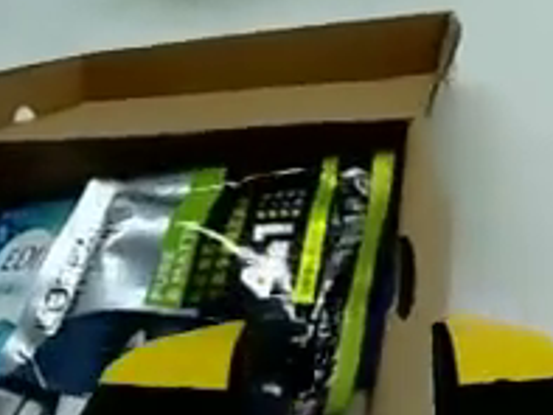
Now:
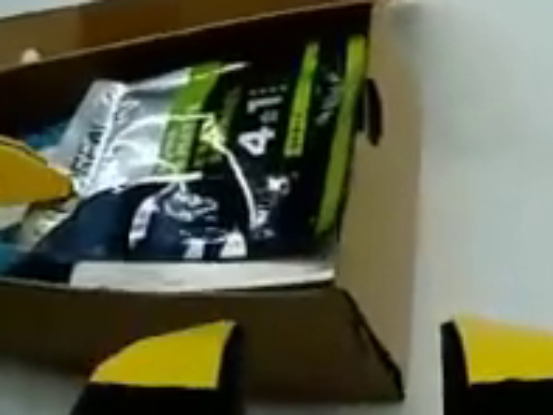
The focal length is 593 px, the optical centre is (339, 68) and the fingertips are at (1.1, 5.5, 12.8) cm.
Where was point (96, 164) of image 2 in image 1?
[83, 278]
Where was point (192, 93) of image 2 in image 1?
[192, 207]
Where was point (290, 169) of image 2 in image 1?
[301, 319]
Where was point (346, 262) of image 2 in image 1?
out of view
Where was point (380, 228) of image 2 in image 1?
out of view
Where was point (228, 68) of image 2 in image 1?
[234, 183]
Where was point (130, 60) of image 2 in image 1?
[127, 153]
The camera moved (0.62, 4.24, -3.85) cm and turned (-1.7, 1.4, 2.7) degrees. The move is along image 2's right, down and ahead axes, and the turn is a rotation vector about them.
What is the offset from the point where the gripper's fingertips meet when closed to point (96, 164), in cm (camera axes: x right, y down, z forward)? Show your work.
Same point in image 1: (83, 278)
Lens distortion: too large to triangulate
Depth by eye ≈ 26.7 cm
Right of the camera ≈ -11.7 cm
Down from the camera ≈ 4.6 cm
From the fingertips = (right, down, depth) - fingertips = (-11.7, 4.6, 26.7) - (1.1, 5.5, 12.8) = (-12.8, -0.9, 13.9) cm
Between the fingers? no
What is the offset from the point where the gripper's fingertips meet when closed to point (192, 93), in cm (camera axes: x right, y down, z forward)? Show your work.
Same point in image 1: (192, 207)
Lens distortion: small
Without the rotation = (192, 207) rotated by (1.7, -1.4, -2.7) degrees = (184, 196)
Parallax in y = 196 - 93 = 103 px
Pixels from centre = 196 - 68 = 128 px
Depth = (focal length × move down - pixels from centre × move ahead) / parallax = (593 × 4.24 - 128 × (-3.85)) / 103 = (2514.32 - (-492.8)) / 103 = 3007.12 / 103 = 29.2 cm
Right of the camera ≈ -7.4 cm
Down from the camera ≈ 1.3 cm
From the fingertips = (right, down, depth) - fingertips = (-7.4, 1.3, 29.2) - (1.1, 5.5, 12.8) = (-8.5, -4.2, 16.4) cm
Between the fingers? no
